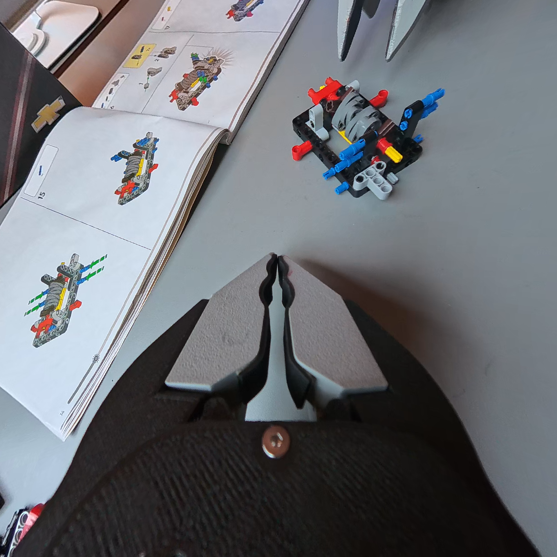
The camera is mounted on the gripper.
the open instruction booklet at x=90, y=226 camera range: 0.209 m
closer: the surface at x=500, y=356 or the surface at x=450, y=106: the surface at x=500, y=356
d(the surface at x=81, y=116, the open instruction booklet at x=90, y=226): 0.131 m
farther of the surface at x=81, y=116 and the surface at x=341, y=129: the surface at x=81, y=116
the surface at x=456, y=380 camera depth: 0.126 m
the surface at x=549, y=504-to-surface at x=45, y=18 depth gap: 0.260 m
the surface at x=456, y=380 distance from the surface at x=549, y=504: 0.057 m
